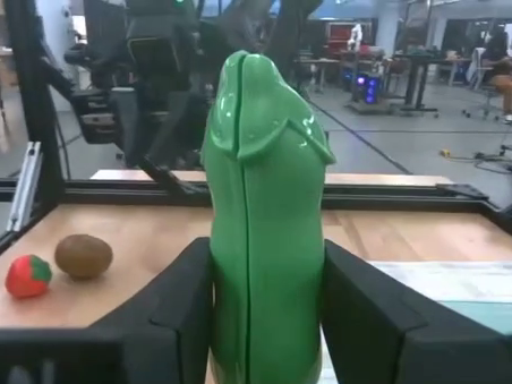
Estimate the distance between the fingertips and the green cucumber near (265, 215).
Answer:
~0.9 inches
